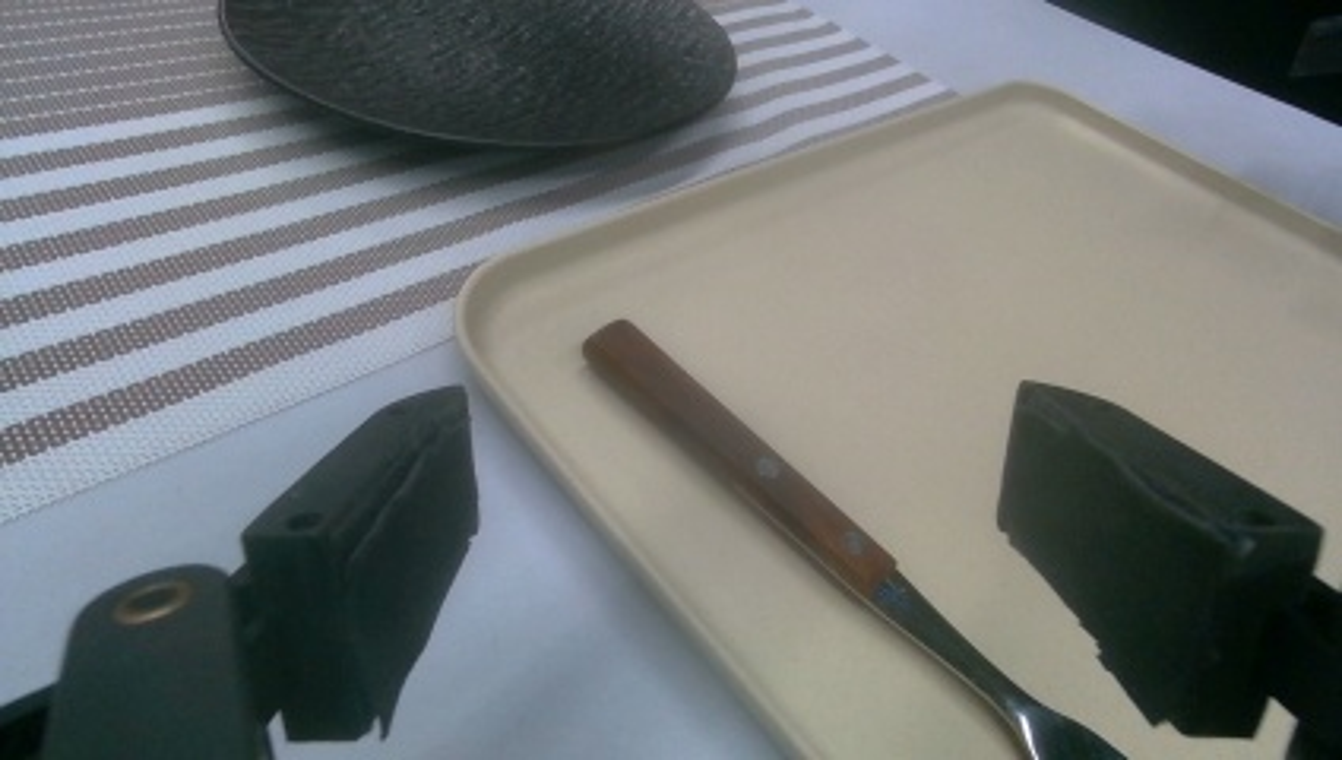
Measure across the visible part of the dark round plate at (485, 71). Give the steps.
True size ≈ 18.2 cm
Edges: (261, 74), (732, 74)
Size in the image = 732 - 261 = 471 px
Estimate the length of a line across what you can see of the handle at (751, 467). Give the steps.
True size ≈ 9.7 cm
Edges: (597, 332), (881, 581)
Size in the image = sqrt((881 - 597)^2 + (581 - 332)^2) = 378 px
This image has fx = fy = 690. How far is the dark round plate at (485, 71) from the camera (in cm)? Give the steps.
Depth = focal length * true size / size in the image = 690 * 18.2 / 471 = 26.7 cm
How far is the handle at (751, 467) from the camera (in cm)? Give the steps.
Depth = focal length * true size / size in the image = 690 * 9.7 / 378 = 17.7 cm
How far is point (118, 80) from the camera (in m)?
0.253
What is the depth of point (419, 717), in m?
0.133
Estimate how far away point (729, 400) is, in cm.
19.9
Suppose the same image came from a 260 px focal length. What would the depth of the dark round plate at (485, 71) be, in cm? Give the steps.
Depth = focal length * true size / size in the image = 260 * 18.2 / 471 = 10.0 cm
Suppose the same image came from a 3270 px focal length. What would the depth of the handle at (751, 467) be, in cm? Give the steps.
Depth = focal length * true size / size in the image = 3270 * 9.7 / 378 = 83.9 cm
